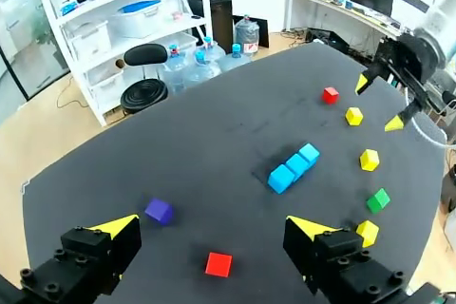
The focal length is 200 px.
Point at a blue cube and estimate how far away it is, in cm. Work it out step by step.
Position in the image: (281, 179)
Endpoints: (271, 188), (289, 170)
Apparent span = √((289 - 271)² + (188 - 170)²) = 25 px
Physical span ≈ 4.0 cm
Distance = focal length · physical span / apparent span = 200 · 4.0 / 25 = 32.0 cm
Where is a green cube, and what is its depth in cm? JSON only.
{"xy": [378, 200], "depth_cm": 24.4}
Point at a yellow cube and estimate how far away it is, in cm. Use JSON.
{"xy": [370, 158], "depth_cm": 29.7}
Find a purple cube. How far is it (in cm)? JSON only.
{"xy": [159, 210], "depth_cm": 27.9}
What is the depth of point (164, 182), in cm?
33.9
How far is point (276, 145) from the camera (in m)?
0.372
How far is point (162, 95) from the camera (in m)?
1.126
